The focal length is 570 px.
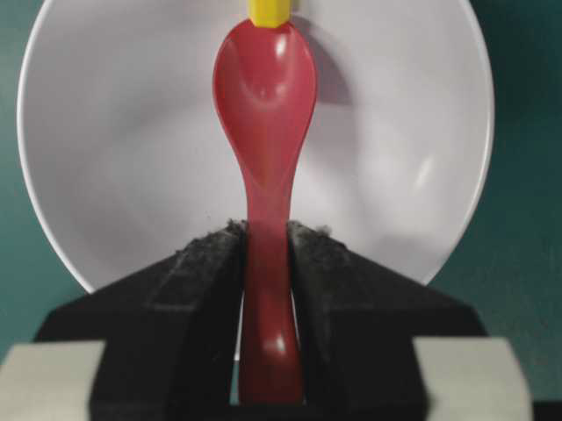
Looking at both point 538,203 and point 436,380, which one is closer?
point 436,380

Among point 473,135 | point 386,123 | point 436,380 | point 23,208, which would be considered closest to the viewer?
point 436,380

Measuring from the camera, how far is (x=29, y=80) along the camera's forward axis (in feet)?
0.615

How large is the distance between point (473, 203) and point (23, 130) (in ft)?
0.476

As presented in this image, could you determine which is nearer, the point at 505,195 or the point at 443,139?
the point at 443,139

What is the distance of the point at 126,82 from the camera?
217 mm

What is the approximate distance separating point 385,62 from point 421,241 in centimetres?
6.8

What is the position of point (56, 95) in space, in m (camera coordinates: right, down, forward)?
(-0.076, -0.043, 0.197)

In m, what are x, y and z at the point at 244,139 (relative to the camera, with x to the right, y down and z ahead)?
(-0.010, -0.024, 0.173)

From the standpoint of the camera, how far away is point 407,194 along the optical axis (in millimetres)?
199

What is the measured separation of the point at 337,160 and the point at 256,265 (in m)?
0.086

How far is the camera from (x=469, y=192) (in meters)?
0.166

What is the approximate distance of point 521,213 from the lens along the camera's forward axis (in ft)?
0.763

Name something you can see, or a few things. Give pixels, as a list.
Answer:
- spoon (265, 97)
- block (270, 13)

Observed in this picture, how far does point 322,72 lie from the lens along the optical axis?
22.1cm

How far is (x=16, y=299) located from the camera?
274 millimetres

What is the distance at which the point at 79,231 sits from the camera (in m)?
0.203

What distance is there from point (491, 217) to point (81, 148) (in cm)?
16.4
